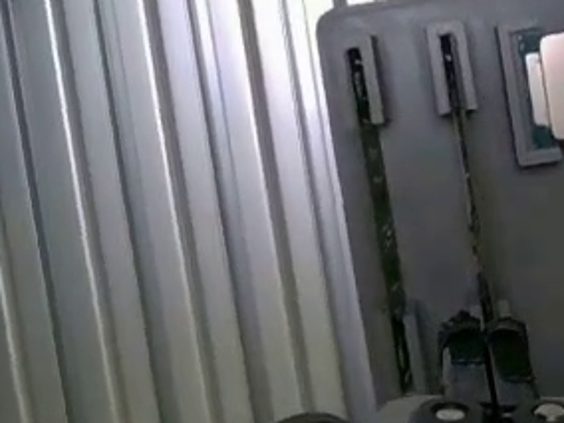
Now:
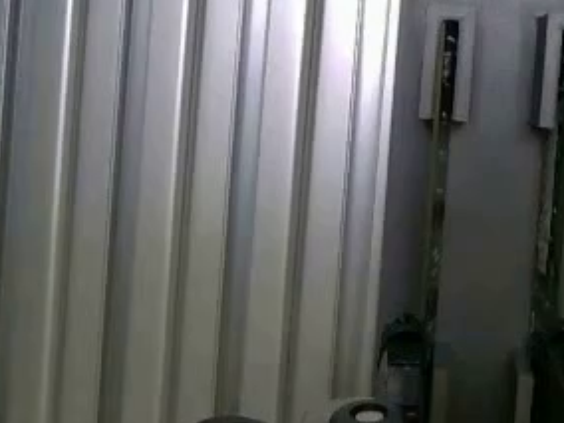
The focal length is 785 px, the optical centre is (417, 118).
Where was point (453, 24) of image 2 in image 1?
[355, 51]
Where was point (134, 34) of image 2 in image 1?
[118, 116]
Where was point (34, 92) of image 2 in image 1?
[52, 179]
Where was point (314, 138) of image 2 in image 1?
[277, 163]
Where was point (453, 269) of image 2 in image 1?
[407, 239]
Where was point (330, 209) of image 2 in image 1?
[302, 216]
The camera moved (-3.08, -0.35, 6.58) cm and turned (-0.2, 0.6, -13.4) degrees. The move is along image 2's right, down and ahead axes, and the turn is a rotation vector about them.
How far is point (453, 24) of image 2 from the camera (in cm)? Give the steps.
Same point in image 1: (355, 51)
Lens distortion: small
With the camera's turn undone = (355, 51) rotated by (0.2, -0.6, 13.4) degrees = (364, 35)
Shift in x = 364 - 453 = -89 px
Pixels from centre = 364 - 417 = -53 px
Depth = (focal length × move right - pixels from centre × move ahead) / shift = (785 × (-3.08) - (-53) × 6.58) / (-89) = (-2417.8 - (-348.74)) / (-89) = -2069.06 / (-89) = 23.2 cm
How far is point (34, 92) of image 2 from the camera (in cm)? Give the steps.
Same point in image 1: (52, 179)
Lens distortion: small
With the camera's turn undone = (52, 179) rotated by (0.2, -0.6, 13.4) degrees = (38, 89)
Shift in x = 38 - 34 = 4 px, too small to triangulate
Depth ≈ 26.6 cm
